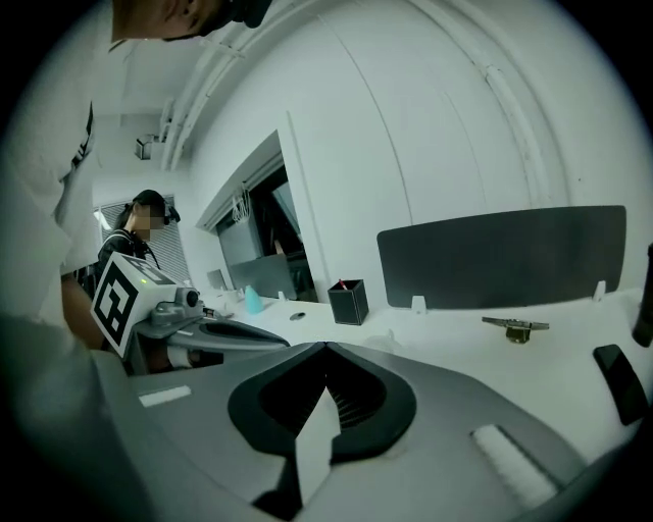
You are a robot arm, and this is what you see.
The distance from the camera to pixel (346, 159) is 0.63 meters.
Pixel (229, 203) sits 1.53 meters from the camera.
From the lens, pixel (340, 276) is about 0.80 meters away.
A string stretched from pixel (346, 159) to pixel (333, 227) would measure 0.33 meters.
